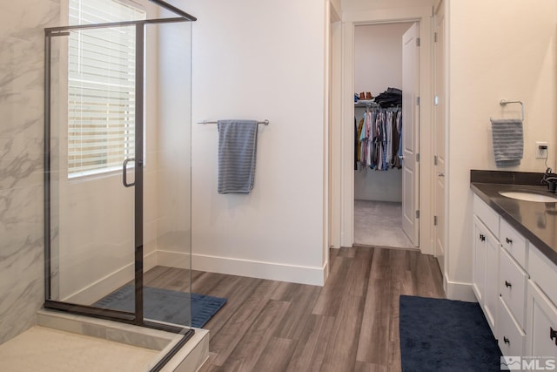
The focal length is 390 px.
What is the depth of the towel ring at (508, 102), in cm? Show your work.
Edge pixels: (499, 100), (524, 117)
Real size ≈ 20.3 cm
Size in the image = √((524 - 499)² + (117 - 100)²) = 30 px
Depth = focal length × real size / size in the image = 390 × 20.3 / 30 = 263.9 cm
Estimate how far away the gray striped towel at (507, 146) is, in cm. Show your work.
Edge pixels: (506, 119), (508, 167)
Real size ≈ 32.8 cm
Size in the image = √((508 - 506)² + (167 - 119)²) = 48 px
Depth = focal length × real size / size in the image = 390 × 32.8 / 48 = 266.5 cm
